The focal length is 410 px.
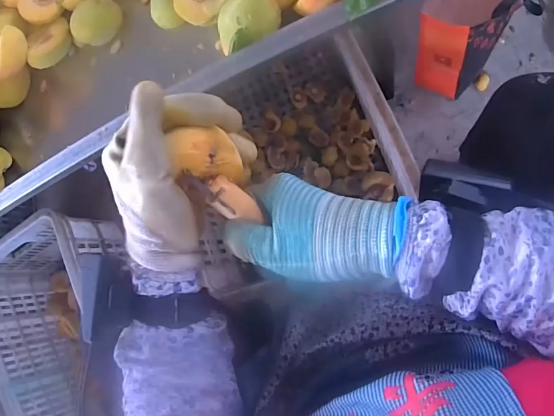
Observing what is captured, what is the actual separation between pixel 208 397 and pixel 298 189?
18.0 cm

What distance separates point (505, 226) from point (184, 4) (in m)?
0.334

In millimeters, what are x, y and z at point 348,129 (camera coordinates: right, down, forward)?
(130, -140, 726)

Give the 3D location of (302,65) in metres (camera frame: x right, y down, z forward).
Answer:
(0.052, -0.281, 0.782)

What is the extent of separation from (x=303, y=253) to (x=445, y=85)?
55.7cm

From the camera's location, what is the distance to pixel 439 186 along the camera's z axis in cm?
27.4

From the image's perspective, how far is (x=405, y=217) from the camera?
246 millimetres

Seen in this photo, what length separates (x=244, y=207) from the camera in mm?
285

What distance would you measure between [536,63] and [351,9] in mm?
593

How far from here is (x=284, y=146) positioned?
0.777 metres

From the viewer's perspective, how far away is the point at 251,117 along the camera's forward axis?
2.684ft

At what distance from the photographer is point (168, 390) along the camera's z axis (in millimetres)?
284

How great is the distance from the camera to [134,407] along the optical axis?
29.2 centimetres

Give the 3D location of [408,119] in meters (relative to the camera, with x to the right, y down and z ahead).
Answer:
(0.249, -0.162, 0.736)

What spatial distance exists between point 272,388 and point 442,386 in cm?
17.9

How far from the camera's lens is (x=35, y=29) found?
0.434 meters

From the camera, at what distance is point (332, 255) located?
25.4 cm
